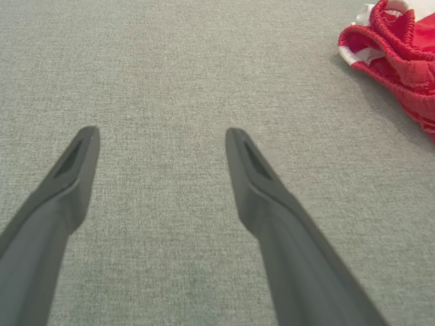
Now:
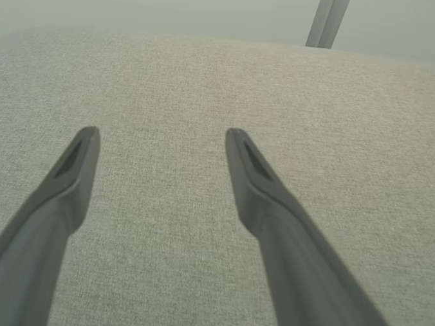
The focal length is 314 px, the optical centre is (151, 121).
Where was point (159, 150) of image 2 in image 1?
[64, 124]
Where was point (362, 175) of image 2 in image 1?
[310, 128]
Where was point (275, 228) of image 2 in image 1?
on the gripper
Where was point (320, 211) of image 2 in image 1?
hidden
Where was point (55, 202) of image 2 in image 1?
on the gripper
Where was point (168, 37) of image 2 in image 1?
out of view
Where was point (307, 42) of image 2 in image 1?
out of view
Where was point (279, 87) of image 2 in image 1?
[217, 31]
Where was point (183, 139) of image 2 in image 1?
[96, 106]
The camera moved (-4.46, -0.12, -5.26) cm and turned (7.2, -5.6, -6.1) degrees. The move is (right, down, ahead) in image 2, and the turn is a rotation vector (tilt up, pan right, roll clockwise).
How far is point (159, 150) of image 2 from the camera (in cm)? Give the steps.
Same point in image 1: (64, 124)
Lens distortion: small
Without the rotation = (64, 124) rotated by (-7.2, 5.6, 6.1) degrees = (94, 156)
Disparity in x = 94 - 159 = -65 px
Pixels from centre = 94 - 151 = -57 px
Depth = (focal length * move right - pixels from centre * move ahead) / disparity = (314 * (-4.46) - (-57) * (-5.26)) / (-65) = (-1400.44 - 299.82) / (-65) = -1700.26 / (-65) = 26.2 cm
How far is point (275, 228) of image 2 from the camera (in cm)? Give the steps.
Same point in image 1: it moves with the camera, so can't triangulate
Estimated depth ≈ 7.3 cm
